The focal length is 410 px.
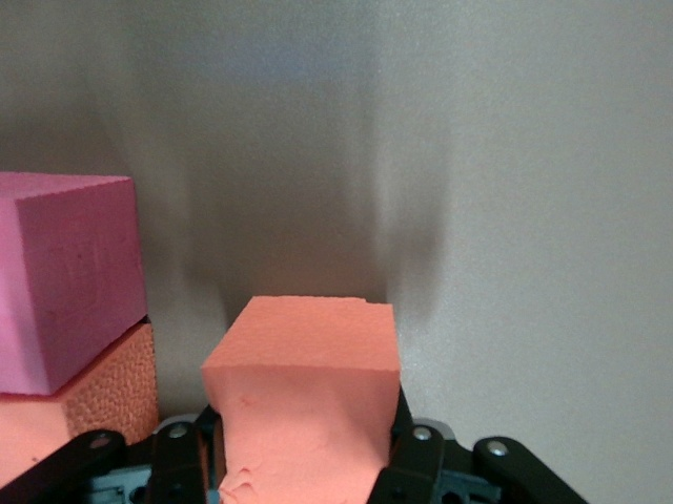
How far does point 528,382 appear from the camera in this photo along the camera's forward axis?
0.184m

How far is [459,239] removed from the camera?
167mm

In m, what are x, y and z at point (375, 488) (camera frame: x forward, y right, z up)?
(0.087, 0.008, -0.050)

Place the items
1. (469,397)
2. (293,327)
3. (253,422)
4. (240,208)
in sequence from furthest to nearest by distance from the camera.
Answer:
1. (469,397)
2. (240,208)
3. (293,327)
4. (253,422)

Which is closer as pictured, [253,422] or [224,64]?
[253,422]

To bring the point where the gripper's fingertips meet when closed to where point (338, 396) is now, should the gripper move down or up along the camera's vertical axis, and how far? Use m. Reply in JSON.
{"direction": "up", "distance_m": 0.024}

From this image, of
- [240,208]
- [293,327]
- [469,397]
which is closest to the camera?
[293,327]

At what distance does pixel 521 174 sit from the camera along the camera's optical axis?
6.30 inches

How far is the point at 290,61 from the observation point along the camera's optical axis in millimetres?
150

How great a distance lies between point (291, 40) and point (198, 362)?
0.140 meters

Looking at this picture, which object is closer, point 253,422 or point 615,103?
point 253,422

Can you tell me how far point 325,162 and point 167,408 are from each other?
0.445ft

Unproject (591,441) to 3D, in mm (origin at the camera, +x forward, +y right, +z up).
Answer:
(191, 119, -88)

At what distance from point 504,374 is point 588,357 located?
3.8 cm

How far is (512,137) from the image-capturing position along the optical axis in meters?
0.156

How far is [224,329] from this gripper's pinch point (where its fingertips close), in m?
0.052

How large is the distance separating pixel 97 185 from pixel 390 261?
112 mm

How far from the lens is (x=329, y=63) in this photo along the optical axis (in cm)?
15.1

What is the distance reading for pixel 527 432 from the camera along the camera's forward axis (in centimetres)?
19.0

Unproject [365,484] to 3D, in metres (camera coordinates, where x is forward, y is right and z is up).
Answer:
(0.119, 0.008, -0.067)

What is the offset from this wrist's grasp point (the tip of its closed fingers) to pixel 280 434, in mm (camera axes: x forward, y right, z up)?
(-48, -7, 11)

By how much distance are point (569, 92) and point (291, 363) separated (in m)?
0.141

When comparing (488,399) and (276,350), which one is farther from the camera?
(488,399)

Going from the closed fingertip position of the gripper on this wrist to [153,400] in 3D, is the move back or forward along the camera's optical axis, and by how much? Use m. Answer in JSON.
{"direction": "forward", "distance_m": 0.021}

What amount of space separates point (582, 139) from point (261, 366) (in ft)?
0.475

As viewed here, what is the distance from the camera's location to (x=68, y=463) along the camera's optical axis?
99 millimetres

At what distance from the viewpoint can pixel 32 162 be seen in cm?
16.1
